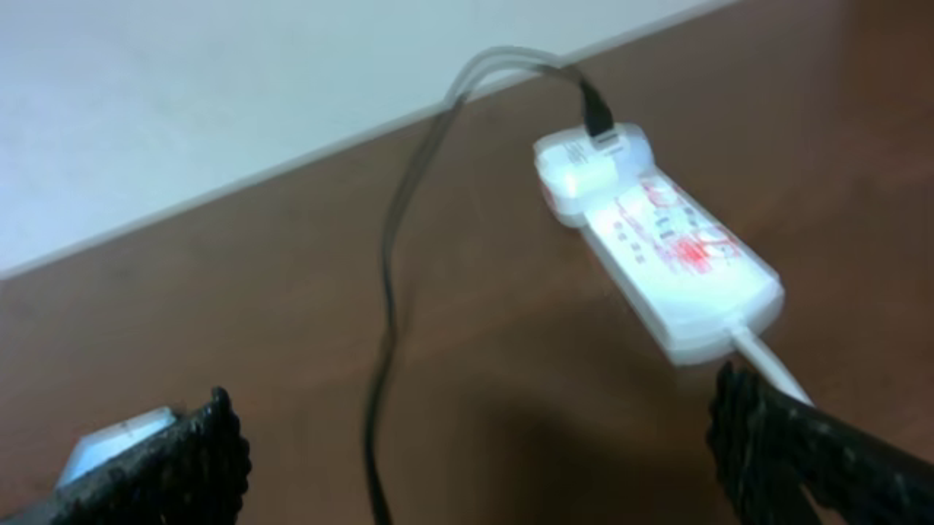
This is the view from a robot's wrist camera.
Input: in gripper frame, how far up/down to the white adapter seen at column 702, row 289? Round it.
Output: Go 4 centimeters down.
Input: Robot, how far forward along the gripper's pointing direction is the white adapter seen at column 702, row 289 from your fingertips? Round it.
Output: Looks like 14 centimeters.
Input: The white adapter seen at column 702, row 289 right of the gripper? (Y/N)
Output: Y.
